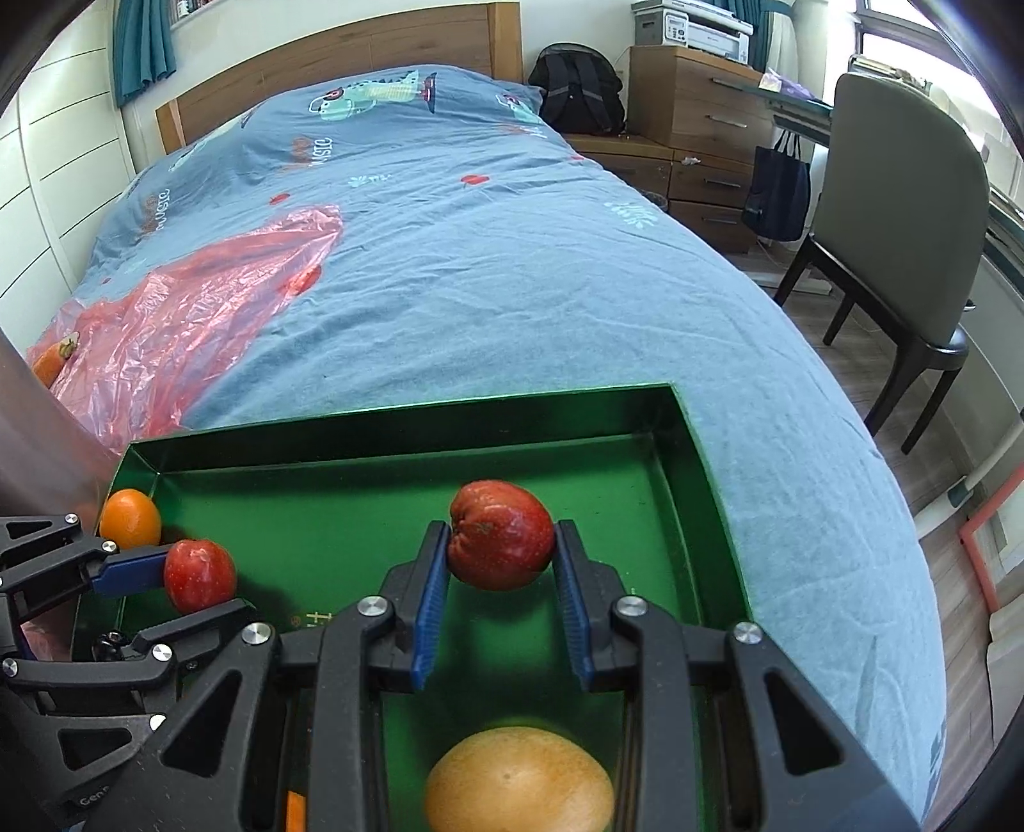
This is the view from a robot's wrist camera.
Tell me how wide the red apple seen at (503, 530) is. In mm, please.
About 28 millimeters.
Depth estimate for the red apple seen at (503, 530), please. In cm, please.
About 10.2 centimeters.
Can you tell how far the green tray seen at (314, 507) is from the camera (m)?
About 0.162 meters.
